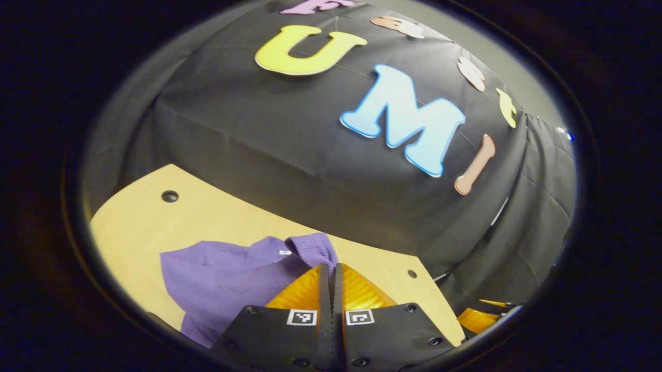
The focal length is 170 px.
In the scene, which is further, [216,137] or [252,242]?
[216,137]

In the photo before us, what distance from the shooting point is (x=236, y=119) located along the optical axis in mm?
444

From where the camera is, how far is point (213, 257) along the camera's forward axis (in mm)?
261

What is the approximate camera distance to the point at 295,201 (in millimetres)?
539

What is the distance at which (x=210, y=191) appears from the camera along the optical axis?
0.466 metres

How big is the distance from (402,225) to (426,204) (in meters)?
0.136

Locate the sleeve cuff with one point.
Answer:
[313,248]

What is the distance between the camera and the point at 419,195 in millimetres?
555

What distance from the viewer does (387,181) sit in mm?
521

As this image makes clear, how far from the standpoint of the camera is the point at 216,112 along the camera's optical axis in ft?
1.412

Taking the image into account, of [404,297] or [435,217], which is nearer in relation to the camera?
[404,297]

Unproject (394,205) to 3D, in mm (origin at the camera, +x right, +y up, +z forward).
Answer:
(232, -66, 568)

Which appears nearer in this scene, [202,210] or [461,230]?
[202,210]

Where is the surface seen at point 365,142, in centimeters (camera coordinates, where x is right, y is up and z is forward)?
(10.2, 15.9, 46.6)

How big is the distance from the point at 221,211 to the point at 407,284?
70.4 centimetres

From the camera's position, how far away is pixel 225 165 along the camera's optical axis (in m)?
0.487

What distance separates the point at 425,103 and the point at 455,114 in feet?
0.486

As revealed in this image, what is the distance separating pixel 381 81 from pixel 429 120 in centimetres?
21.6
